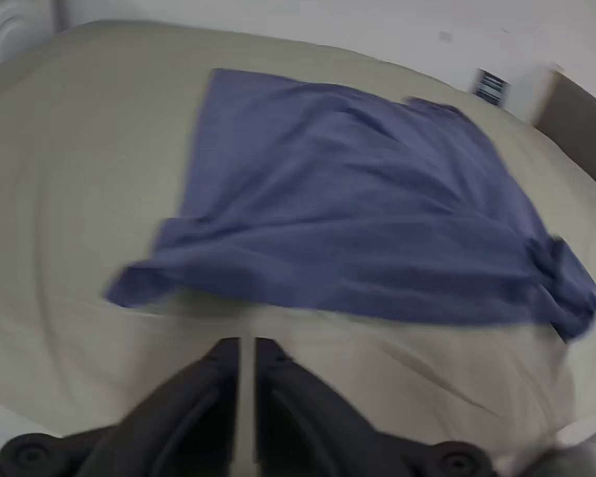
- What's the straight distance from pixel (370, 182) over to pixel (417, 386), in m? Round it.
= 0.22
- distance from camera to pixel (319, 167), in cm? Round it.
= 33
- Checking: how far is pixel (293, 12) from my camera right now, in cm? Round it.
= 87
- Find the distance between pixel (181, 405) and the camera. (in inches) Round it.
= 3
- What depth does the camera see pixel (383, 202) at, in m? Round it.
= 0.32
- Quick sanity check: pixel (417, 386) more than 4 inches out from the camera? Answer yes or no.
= yes
